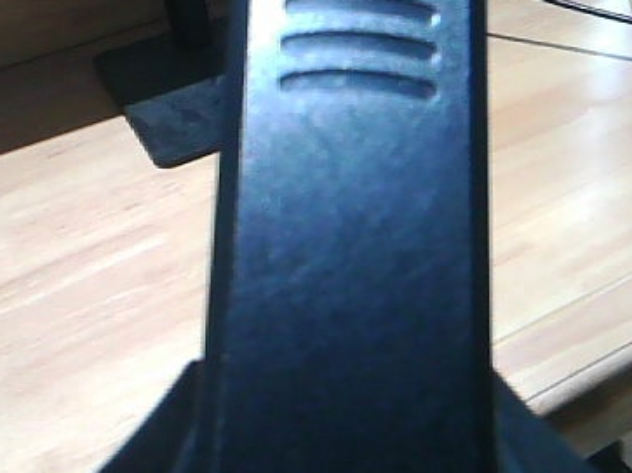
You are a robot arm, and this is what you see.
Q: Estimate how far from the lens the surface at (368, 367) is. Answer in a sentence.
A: The surface at (368, 367) appears at a camera distance of 90 millimeters.
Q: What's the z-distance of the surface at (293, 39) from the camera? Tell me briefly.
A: The surface at (293, 39) sits 101 millimeters from the camera.
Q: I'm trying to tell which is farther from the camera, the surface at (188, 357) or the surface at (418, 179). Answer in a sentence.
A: Between the surface at (188, 357) and the surface at (418, 179), the greater distance from the camera belongs to the surface at (188, 357).
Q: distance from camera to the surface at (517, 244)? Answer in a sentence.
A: In camera coordinates, the surface at (517, 244) has a depth of 524 millimeters.
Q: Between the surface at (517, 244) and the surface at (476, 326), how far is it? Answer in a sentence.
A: As the crow flies, the surface at (476, 326) to the surface at (517, 244) is 445 millimeters.
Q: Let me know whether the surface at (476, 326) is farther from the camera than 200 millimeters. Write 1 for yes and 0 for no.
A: 0
